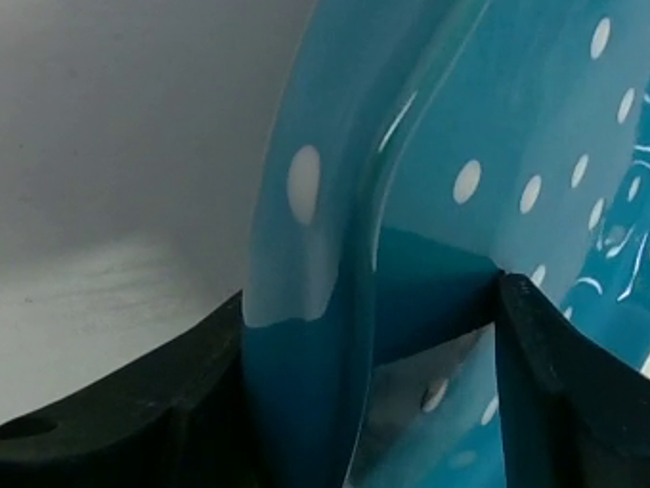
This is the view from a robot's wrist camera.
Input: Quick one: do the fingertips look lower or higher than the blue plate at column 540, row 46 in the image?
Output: lower
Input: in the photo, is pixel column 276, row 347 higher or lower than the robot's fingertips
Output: lower
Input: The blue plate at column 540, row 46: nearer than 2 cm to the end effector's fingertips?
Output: no
